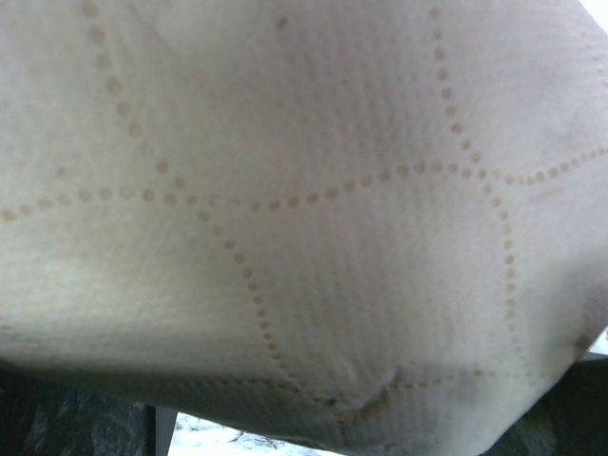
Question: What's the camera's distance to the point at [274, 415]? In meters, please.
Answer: 0.067 m.

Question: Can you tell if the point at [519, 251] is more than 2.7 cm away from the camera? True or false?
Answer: True.

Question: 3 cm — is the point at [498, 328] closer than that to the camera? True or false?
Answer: False.

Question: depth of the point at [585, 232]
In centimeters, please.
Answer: 6.2 cm.

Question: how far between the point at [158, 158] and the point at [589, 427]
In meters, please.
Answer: 0.066 m.

